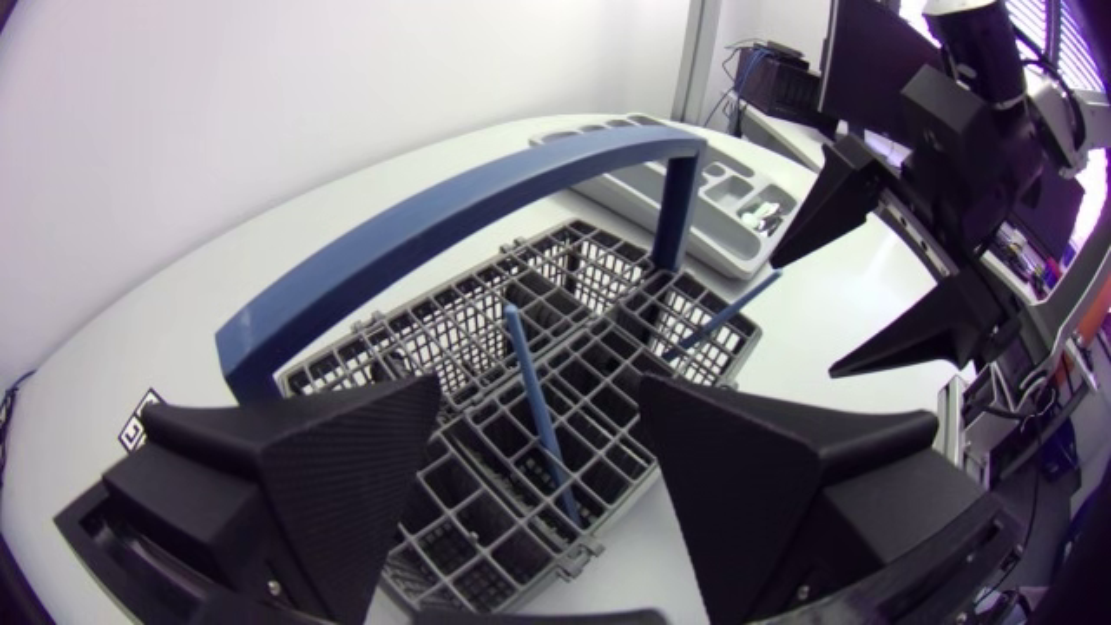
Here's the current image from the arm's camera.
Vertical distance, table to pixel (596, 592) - 0.0 centimetres
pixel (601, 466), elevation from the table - 11.7 centimetres
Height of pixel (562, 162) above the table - 21.8 centimetres
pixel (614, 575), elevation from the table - 0.0 centimetres
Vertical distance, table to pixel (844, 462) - 22.8 centimetres
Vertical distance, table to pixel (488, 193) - 21.7 centimetres
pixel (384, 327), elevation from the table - 12.0 centimetres
